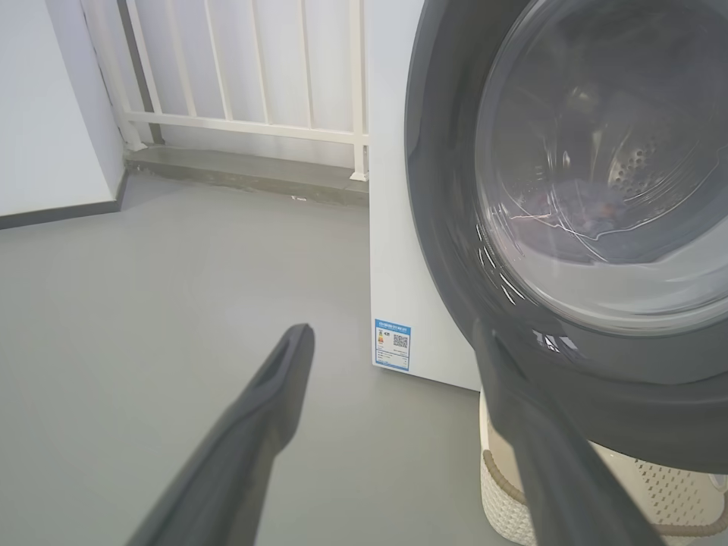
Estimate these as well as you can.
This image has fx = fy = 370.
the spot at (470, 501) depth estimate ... 488 mm
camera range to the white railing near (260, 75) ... 1295 mm
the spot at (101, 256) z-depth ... 1131 mm
